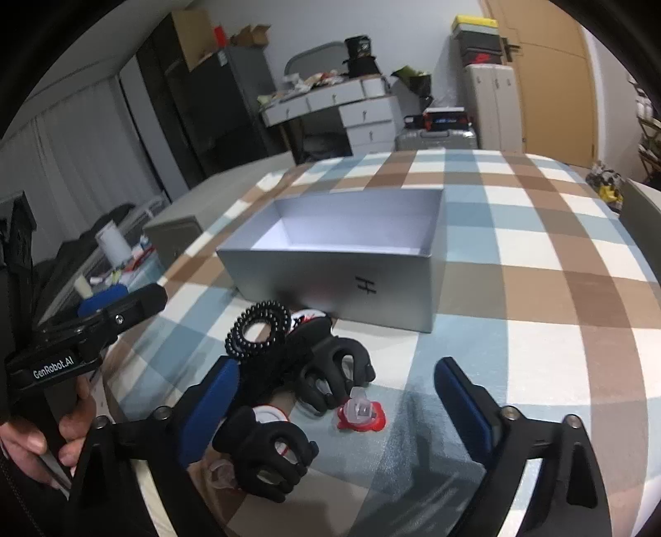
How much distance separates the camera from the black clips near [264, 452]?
Roughly 101 mm.
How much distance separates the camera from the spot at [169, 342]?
Roughly 233 mm.
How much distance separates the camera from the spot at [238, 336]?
Roughly 189 mm.
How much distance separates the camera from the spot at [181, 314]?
Roughly 265 mm.
